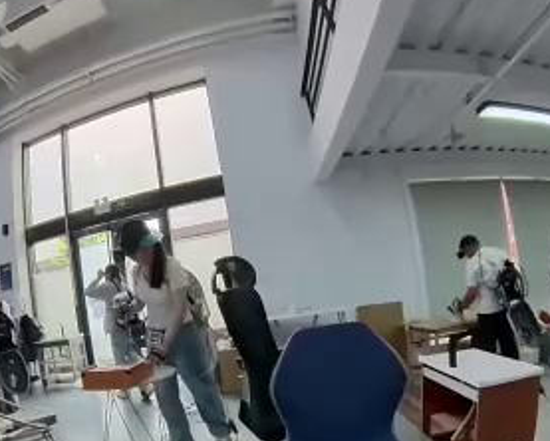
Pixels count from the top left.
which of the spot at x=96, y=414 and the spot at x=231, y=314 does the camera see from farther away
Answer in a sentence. Ranking the spot at x=96, y=414 and the spot at x=231, y=314 by depth, the farther comes out as the spot at x=96, y=414.
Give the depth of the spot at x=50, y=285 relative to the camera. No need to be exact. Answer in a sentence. The photo places the spot at x=50, y=285 at a depth of 12 ft.
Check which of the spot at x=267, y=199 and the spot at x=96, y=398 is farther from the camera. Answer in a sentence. For the spot at x=267, y=199 versus the spot at x=96, y=398, the deeper object is the spot at x=267, y=199.
